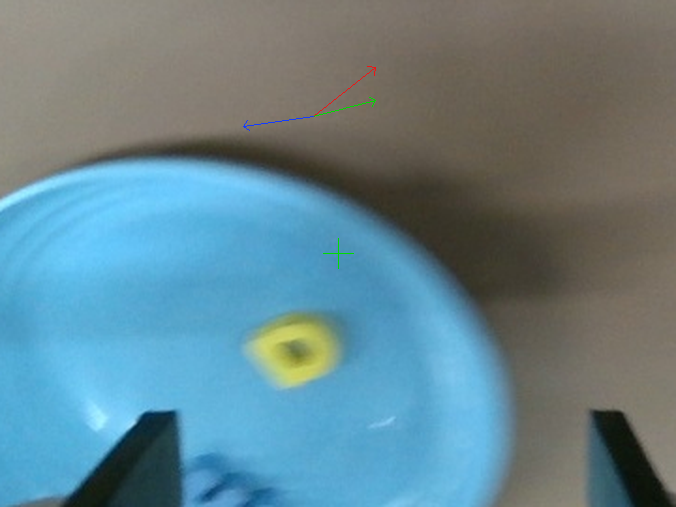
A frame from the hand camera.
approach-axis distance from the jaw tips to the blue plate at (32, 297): 7.4 cm.
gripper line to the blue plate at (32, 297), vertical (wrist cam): Up 0.9 cm.
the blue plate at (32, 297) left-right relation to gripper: Left.
